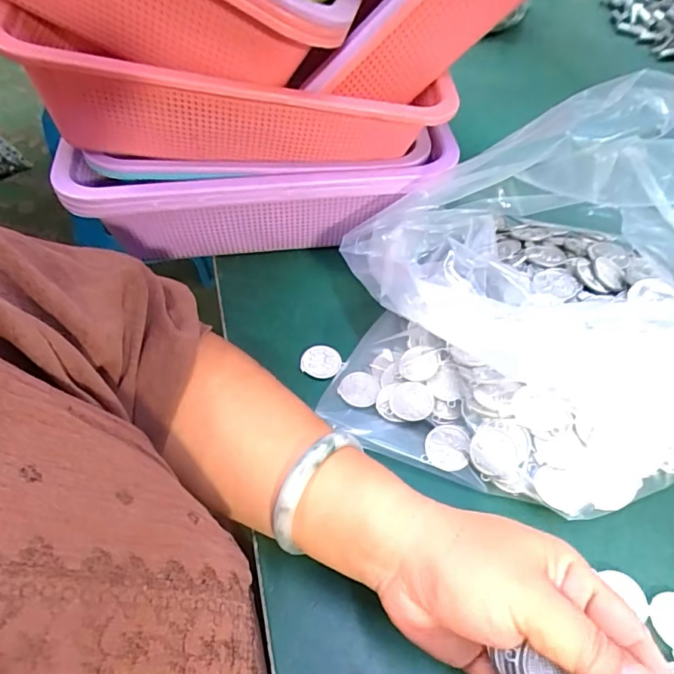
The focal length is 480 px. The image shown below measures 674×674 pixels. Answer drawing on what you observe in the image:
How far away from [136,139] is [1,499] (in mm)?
270

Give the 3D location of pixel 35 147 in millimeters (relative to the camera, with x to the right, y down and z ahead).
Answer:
(-1040, -651, 1670)

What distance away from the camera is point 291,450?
246mm

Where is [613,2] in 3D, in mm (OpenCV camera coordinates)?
(474, -571, 876)

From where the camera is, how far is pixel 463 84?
834mm

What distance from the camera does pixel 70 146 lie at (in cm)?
34.6

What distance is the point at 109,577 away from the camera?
15.7 cm

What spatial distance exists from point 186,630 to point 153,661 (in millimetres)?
14

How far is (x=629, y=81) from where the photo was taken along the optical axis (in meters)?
0.306

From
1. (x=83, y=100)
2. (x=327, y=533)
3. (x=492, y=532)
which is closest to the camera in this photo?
(x=492, y=532)

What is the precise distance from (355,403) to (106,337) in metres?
0.174

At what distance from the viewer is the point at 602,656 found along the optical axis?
0.176 metres

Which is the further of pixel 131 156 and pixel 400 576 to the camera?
pixel 131 156

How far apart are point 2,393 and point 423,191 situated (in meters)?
0.301

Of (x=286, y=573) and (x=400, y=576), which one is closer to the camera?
(x=400, y=576)

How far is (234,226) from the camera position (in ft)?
1.247

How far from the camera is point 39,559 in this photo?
5.69 inches

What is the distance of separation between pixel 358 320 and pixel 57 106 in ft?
0.809

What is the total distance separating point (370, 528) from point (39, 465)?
136 millimetres

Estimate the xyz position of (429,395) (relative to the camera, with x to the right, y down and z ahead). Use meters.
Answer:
(0.062, 0.040, 0.329)

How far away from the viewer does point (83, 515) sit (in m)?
0.161

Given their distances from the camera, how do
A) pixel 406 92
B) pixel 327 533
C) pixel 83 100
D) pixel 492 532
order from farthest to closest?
pixel 406 92 → pixel 83 100 → pixel 327 533 → pixel 492 532

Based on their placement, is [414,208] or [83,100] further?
[414,208]
